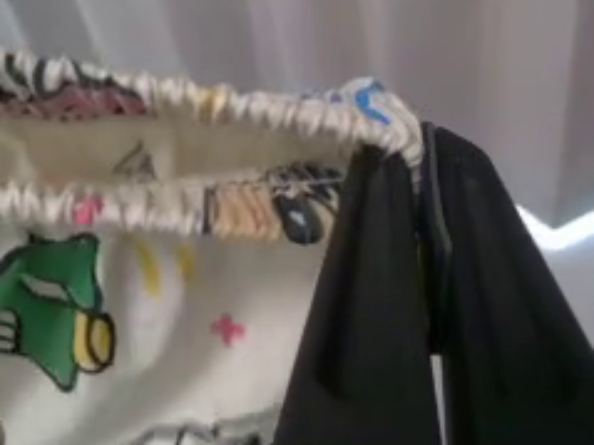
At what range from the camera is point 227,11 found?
55.38 inches

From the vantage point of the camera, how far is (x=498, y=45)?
124.2 cm

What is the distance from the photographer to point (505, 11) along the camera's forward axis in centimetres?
118.6

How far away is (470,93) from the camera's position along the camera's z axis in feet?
4.381

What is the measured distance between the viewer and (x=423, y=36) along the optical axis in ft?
4.191

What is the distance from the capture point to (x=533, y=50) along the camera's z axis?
1222 mm

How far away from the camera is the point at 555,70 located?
122.5cm

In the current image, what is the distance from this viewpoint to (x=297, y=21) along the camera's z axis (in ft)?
4.476

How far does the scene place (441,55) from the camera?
1.293 m
